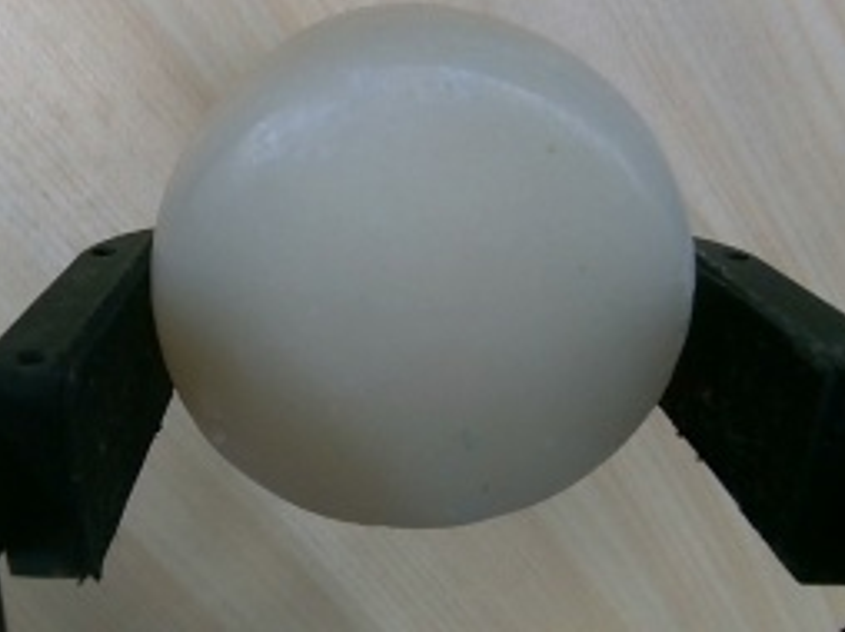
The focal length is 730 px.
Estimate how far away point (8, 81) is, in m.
0.145
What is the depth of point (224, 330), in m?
0.082
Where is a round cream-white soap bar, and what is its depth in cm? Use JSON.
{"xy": [420, 284], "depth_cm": 7.7}
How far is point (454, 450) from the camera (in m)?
0.084
